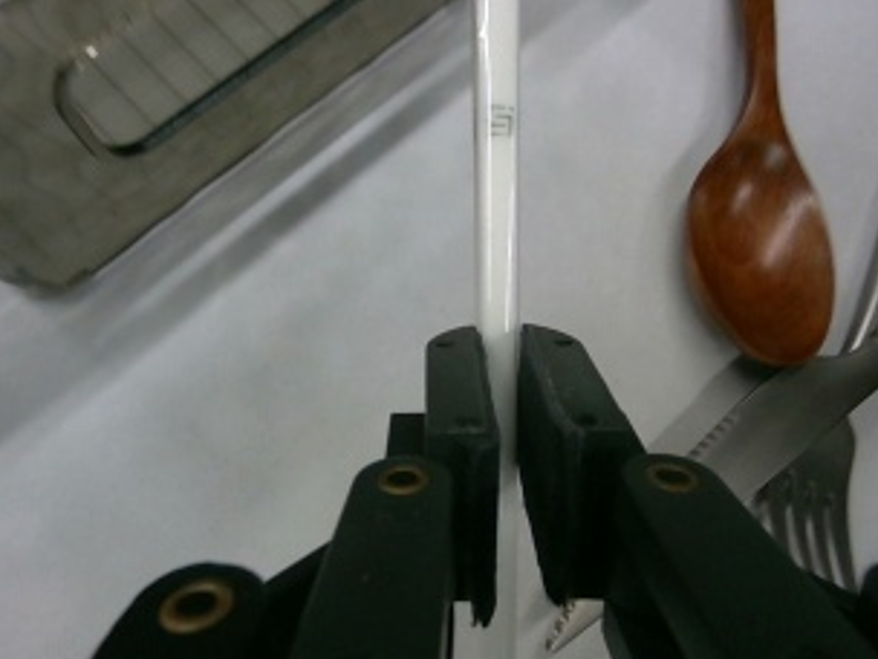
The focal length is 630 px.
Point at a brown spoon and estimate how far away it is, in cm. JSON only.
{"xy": [761, 258], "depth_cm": 15.8}
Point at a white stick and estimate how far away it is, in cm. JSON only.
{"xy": [495, 174], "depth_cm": 9.6}
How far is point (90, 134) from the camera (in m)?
0.114
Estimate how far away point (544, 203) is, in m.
0.172
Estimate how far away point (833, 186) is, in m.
0.185
